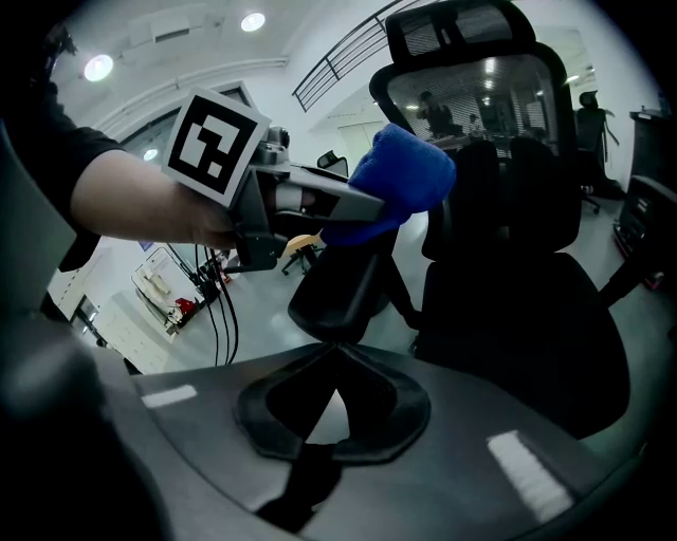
Q1. What depth would a depth sensor at the camera report for pixel x=229, y=175? Round it. Spell it out.
A1. Eight centimetres

Q2. Looking at this photo, what's the depth of pixel x=296, y=242? Round it. Spell it out.
A2. Fifty-two centimetres

Q3. How far back from the lens is the cloth seen at x=395, y=182? Round it. Spell it out.
A3. Thirteen centimetres

Q4. Which has the larger depth value, pixel x=331, y=191 or pixel x=328, y=144?
A4. Pixel x=328, y=144

